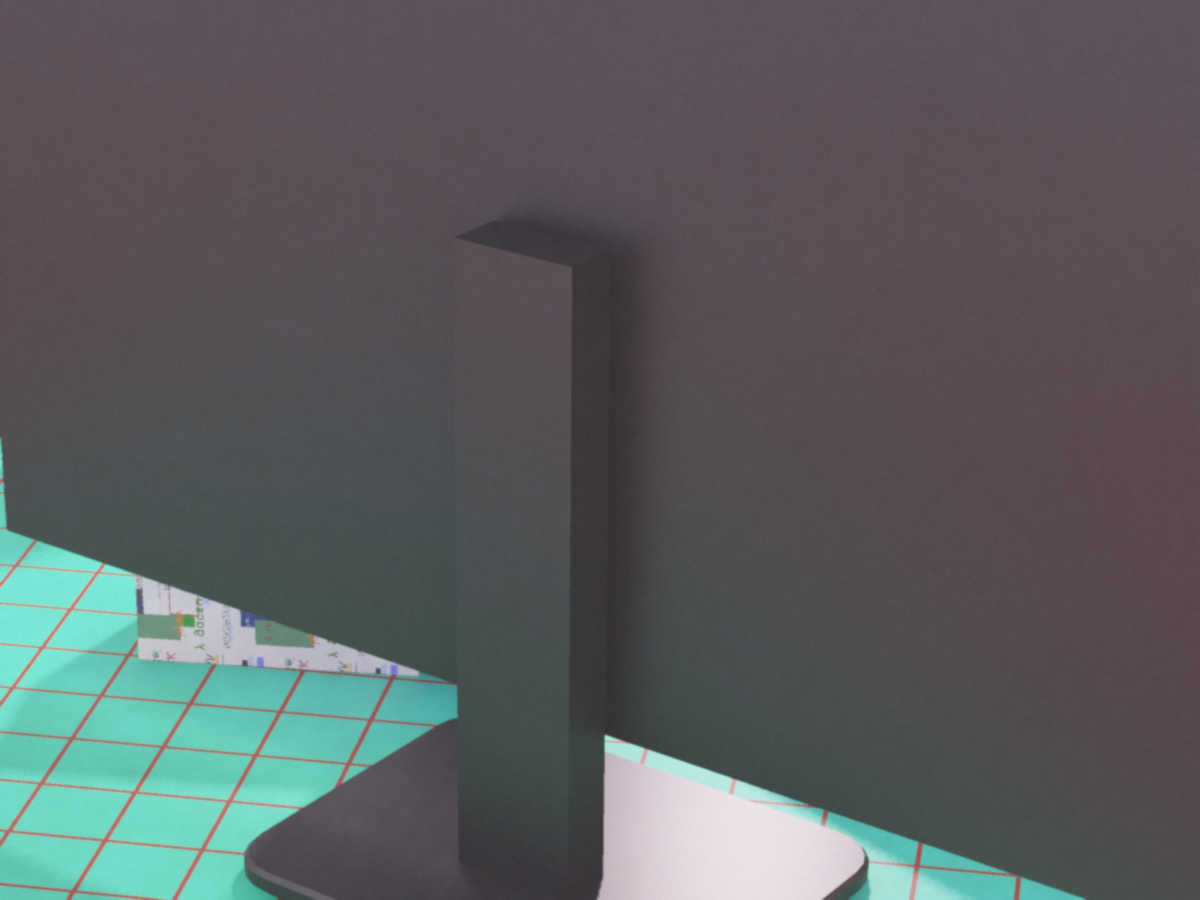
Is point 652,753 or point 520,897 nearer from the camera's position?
point 520,897

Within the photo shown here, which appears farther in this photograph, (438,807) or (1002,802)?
(438,807)

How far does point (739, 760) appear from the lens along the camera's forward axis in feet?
4.151

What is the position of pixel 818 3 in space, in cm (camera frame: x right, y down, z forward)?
(7.6, -15.5, 113.4)

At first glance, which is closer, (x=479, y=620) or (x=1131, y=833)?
(x=1131, y=833)

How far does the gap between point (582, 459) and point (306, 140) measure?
0.177 meters

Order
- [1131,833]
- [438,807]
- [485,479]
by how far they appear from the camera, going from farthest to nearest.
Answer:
[438,807], [485,479], [1131,833]

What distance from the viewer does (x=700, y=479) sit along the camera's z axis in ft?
4.043

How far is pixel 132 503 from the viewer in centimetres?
142.2

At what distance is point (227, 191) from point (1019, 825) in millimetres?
412

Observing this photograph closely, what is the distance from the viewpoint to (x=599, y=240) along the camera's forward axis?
1.224m

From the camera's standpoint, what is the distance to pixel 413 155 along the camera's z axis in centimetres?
126.5

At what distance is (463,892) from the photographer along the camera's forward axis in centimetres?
131.4

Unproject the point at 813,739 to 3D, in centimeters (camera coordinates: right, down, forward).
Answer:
(8.1, 11.0, 124.0)

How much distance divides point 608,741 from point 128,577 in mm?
288

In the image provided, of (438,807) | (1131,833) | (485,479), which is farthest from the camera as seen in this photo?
(438,807)

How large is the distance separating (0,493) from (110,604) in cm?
15.1

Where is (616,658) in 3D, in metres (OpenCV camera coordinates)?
(0.007, 0.082, 1.286)

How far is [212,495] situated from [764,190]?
0.333m

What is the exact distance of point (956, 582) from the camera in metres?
1.178

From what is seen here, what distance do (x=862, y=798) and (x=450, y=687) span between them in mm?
315

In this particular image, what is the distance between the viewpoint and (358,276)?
51.24 inches

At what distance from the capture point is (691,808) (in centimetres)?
137.9
